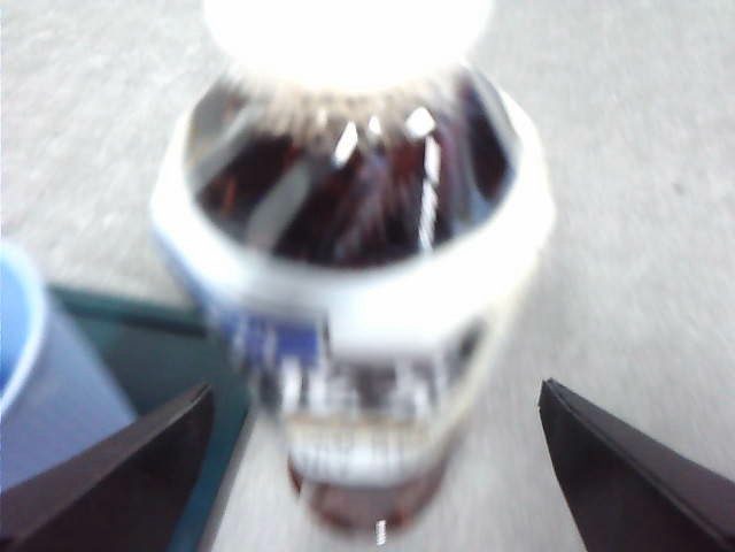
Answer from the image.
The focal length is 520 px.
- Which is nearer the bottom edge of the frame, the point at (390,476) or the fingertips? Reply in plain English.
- The point at (390,476) is nearer the bottom of the frame than the fingertips.
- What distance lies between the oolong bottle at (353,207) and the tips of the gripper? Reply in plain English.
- The gap is 73 millimetres.
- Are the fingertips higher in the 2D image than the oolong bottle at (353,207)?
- No.
